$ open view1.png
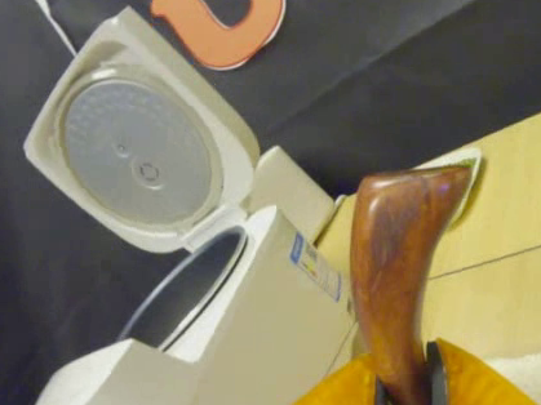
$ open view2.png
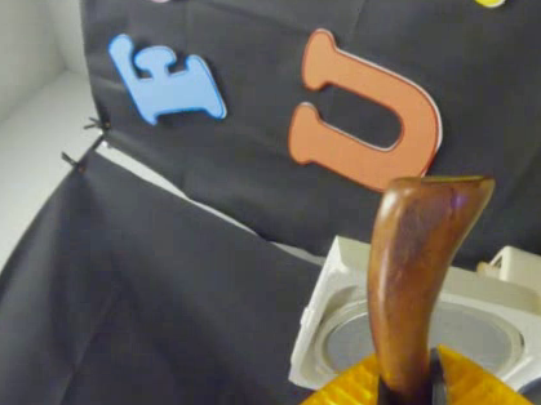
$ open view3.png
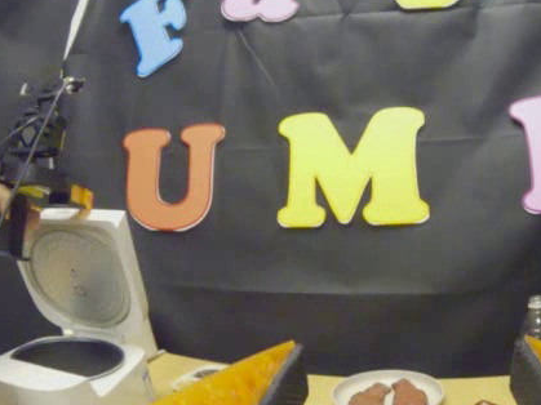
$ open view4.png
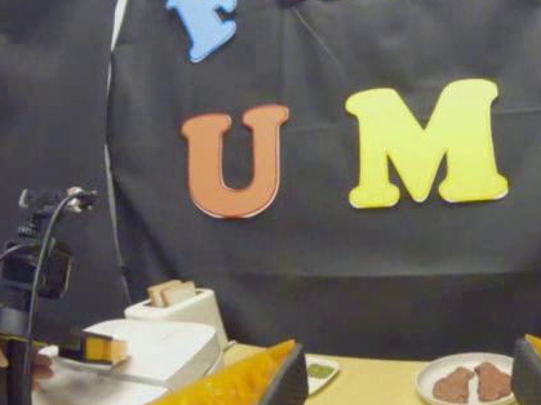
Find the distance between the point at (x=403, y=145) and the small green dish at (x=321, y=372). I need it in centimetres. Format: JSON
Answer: {"value_cm": 59.6}
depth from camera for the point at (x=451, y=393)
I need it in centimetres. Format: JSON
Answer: {"value_cm": 59.2}
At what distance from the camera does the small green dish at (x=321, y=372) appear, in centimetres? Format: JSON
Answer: {"value_cm": 78.4}
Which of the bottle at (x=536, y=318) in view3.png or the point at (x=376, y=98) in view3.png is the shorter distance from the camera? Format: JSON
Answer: {"value": "bottle at (x=536, y=318) in view3.png"}
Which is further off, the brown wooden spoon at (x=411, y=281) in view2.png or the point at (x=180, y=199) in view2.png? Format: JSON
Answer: {"value": "point at (x=180, y=199) in view2.png"}
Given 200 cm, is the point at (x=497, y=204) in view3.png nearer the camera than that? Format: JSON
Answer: {"value": true}
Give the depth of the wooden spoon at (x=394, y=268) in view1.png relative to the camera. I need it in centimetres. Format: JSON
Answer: {"value_cm": 10.1}
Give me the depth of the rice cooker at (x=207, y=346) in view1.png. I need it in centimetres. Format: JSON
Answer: {"value_cm": 23.7}
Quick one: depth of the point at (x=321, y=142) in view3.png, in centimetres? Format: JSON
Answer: {"value_cm": 100.9}
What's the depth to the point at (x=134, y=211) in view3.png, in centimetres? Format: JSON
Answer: {"value_cm": 114.7}
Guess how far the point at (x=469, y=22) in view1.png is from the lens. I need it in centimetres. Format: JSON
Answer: {"value_cm": 51.3}
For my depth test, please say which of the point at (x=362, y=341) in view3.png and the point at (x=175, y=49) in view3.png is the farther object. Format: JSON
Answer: {"value": "point at (x=175, y=49) in view3.png"}
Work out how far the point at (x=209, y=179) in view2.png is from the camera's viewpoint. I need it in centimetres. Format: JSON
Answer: {"value_cm": 106.4}
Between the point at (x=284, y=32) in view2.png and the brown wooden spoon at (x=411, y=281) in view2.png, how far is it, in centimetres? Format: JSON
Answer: {"value_cm": 71.0}
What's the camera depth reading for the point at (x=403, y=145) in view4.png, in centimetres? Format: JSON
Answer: {"value_cm": 90.2}
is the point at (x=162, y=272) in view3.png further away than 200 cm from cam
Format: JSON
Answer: {"value": false}
